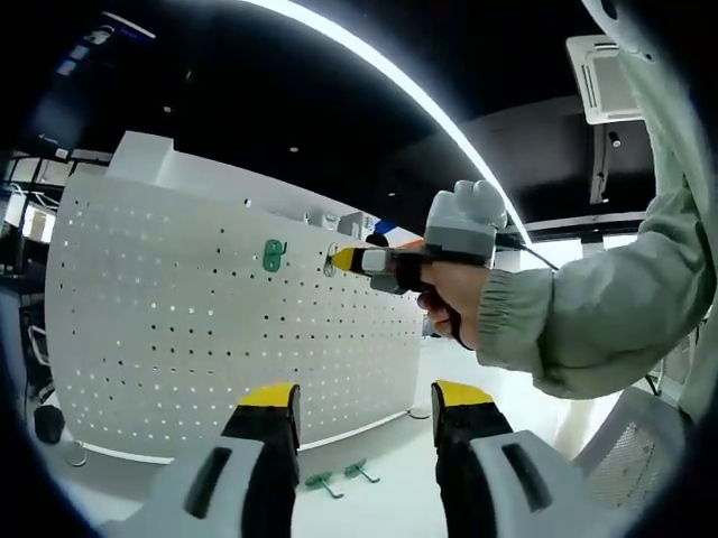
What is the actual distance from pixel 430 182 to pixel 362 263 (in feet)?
11.090

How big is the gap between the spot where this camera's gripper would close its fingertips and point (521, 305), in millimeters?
121

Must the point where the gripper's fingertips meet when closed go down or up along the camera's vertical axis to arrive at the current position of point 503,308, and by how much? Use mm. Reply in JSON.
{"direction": "up", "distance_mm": 25}

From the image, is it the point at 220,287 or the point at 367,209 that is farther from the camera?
the point at 367,209

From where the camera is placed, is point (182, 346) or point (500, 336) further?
point (182, 346)

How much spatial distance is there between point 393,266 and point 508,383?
0.750 m

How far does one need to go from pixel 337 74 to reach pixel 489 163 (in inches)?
88.16

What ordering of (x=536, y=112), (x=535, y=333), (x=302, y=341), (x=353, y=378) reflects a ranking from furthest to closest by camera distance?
(x=536, y=112) → (x=353, y=378) → (x=302, y=341) → (x=535, y=333)

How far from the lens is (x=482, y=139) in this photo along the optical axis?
87.55 inches

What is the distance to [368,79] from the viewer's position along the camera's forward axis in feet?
5.271

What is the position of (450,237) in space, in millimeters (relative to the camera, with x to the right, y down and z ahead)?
(74, -32, 192)

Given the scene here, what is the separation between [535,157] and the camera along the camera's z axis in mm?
2253

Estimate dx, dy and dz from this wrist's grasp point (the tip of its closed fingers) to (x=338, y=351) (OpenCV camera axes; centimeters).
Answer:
(-3.9, 7.6, 25.0)

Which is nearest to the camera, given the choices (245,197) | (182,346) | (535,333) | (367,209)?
(535,333)

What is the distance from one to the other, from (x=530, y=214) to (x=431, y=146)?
2.847 meters

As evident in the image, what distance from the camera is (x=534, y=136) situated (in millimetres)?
1903

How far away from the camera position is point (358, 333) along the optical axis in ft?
1.332

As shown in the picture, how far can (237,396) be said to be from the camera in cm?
25.5

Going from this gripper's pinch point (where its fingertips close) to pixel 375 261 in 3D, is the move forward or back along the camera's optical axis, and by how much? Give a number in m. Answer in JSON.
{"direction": "forward", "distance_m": 0.099}

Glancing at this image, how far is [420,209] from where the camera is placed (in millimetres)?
3889

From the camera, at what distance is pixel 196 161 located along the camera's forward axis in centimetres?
207.2

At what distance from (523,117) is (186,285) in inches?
116.39

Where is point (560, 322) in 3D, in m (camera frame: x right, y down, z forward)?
(0.140, 0.034, 0.123)

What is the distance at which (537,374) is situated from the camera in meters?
0.132

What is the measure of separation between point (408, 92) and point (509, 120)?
4.426ft

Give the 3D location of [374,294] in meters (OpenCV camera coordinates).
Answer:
(0.019, 0.037, 0.436)

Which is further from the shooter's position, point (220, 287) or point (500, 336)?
point (220, 287)
